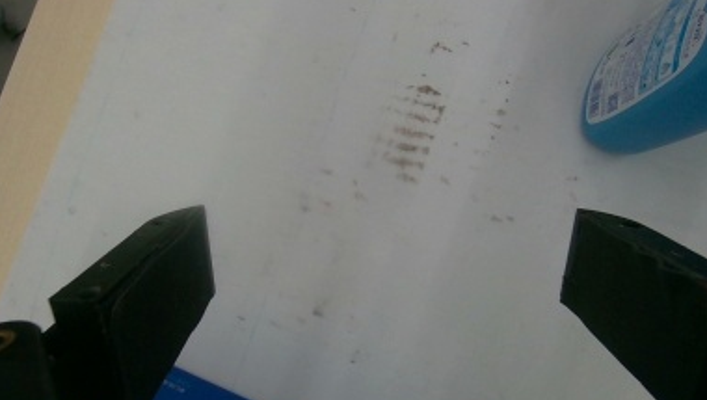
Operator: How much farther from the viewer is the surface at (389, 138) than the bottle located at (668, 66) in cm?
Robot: ~9.5 centimeters
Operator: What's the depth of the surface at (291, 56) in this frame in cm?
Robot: ~29.9 centimeters
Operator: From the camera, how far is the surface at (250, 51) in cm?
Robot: ~30.1 centimeters
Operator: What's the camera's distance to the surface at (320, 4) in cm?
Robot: ~29.9 centimeters
